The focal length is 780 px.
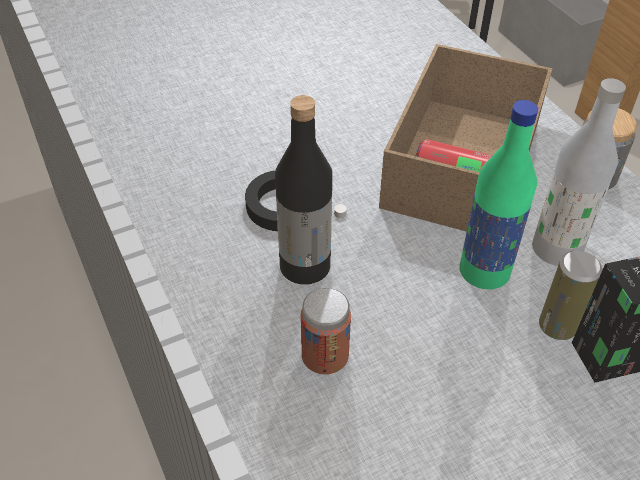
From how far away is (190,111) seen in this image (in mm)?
1403

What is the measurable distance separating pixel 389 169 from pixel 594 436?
47.1 centimetres

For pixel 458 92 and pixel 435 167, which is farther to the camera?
pixel 458 92

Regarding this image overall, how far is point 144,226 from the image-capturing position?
47.66 inches

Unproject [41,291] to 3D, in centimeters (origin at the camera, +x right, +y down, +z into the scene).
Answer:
(-80.5, 14.9, 224.4)

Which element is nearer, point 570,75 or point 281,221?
point 281,221

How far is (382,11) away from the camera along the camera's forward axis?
1631 millimetres

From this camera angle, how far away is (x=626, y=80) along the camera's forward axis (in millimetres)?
2521

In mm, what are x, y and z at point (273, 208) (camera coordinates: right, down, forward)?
(-74, -50, 1238)

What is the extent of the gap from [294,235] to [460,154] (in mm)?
330

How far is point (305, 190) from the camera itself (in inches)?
39.17

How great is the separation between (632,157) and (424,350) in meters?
1.89

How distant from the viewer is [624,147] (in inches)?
47.09

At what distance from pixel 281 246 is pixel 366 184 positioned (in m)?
0.24

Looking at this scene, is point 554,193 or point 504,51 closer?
point 554,193

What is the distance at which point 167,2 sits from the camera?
165.1 cm

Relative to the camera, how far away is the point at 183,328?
108.0cm
